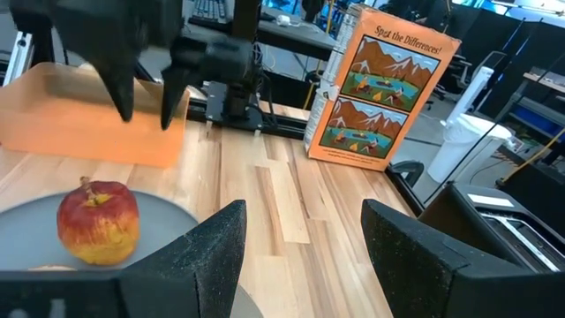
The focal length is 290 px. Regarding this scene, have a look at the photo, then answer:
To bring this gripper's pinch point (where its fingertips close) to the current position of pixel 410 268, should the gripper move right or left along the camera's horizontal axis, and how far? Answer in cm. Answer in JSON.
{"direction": "right", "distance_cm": 2.4}

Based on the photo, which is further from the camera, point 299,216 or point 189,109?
point 189,109

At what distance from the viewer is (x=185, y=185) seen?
1.472ft

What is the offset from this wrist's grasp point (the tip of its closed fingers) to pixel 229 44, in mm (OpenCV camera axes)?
(-52, -114, 127)

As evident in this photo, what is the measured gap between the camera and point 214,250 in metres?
0.068

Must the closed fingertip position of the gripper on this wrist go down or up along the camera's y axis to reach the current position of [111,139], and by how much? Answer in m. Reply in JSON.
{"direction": "up", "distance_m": 0.051}

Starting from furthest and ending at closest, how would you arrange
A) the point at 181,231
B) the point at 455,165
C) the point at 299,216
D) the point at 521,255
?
the point at 455,165, the point at 299,216, the point at 181,231, the point at 521,255

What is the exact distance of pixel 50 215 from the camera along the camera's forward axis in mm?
329

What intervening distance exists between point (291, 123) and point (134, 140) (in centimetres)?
37.3

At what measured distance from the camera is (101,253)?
0.280 meters

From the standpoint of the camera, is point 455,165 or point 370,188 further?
point 455,165

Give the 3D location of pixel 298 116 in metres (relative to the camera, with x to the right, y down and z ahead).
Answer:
(0.051, -0.121, 0.779)

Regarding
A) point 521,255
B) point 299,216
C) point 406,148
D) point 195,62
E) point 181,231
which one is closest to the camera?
point 195,62

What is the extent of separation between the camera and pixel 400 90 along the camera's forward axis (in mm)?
551

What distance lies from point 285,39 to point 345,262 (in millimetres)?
830

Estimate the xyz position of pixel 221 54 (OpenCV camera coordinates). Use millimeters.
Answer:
(-47, -86, 230)

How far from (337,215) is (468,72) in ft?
16.970

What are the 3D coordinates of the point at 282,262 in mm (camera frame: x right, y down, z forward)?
(3, 137, 385)

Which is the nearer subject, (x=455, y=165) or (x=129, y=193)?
(x=129, y=193)

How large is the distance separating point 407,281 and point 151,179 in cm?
42.8

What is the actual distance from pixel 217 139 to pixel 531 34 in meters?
5.272

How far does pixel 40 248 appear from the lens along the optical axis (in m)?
0.298

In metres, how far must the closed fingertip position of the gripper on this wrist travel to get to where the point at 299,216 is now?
0.368

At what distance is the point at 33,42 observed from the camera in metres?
0.475

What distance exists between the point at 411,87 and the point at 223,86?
44.4cm

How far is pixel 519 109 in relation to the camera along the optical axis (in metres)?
3.563

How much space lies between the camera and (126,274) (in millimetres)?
36
